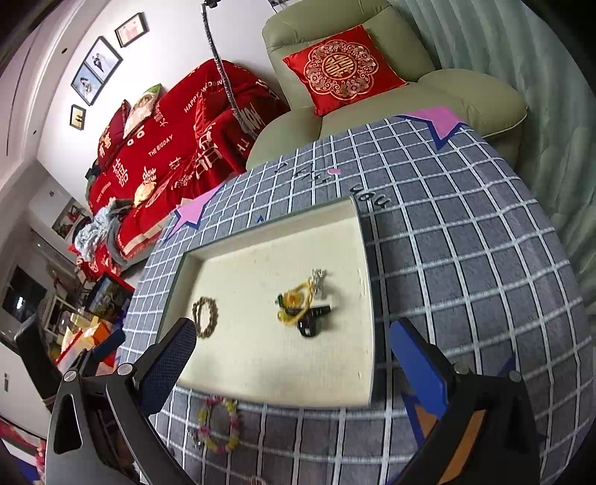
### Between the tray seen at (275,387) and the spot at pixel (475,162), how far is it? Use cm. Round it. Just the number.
37

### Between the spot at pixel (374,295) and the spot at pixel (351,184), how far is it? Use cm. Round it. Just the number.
17

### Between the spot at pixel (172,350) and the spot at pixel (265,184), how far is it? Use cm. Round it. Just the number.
38

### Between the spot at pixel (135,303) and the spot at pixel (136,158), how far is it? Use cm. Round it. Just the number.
172

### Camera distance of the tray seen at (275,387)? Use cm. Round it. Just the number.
20

